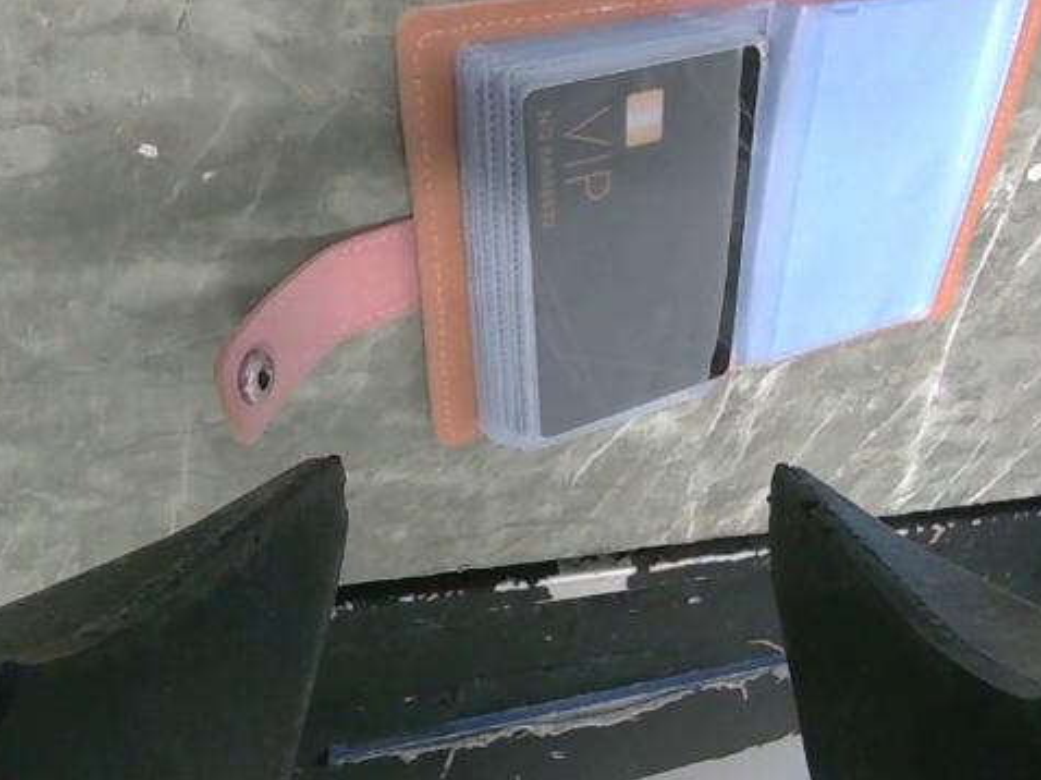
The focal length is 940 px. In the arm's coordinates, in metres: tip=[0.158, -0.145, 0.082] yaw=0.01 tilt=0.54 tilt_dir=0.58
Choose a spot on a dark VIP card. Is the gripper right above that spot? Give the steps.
Dark VIP card: at (637, 133)
Where the gripper would land: (419, 283)
Offset right in the picture ≈ 0.043 m
Offset up in the picture ≈ 0.031 m
Picture right, in the arm's axes = (cos(yaw), sin(yaw)) = (cos(0.01), sin(0.01)) = (1.000, 0.010)
Picture up, in the arm's axes = (-sin(yaw), cos(yaw)) = (-0.010, 1.000)
Move = offset right × picture right + offset up × picture up = 0.043 × (1.000, 0.010) + 0.031 × (-0.010, 1.000) = (0.043, 0.031) m
Goal = tip + move = (0.158, -0.145) + (0.043, 0.031) = (0.201, -0.114) m
Distance to move = √(0.043² + 0.031²) = 0.053 m
Lined up (within 0.02 m)? 0.053 ≥ 0.02, so no
